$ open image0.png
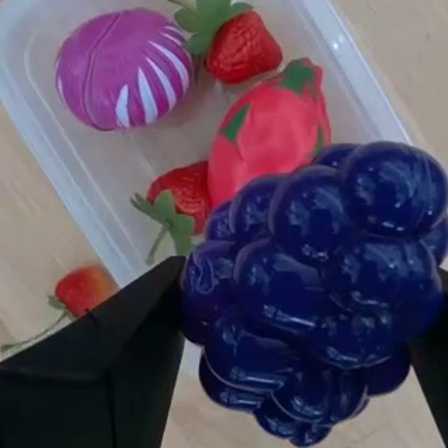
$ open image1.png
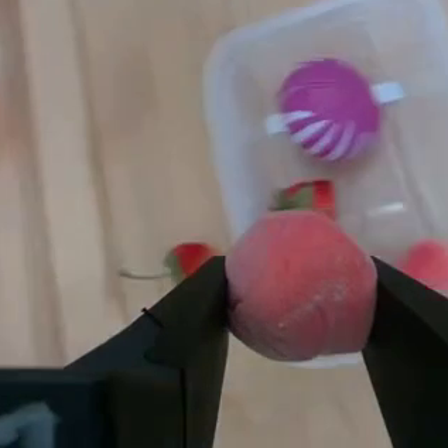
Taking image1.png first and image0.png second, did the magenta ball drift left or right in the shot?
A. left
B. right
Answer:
A. left
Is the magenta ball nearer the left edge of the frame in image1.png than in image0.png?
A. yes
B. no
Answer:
B. no
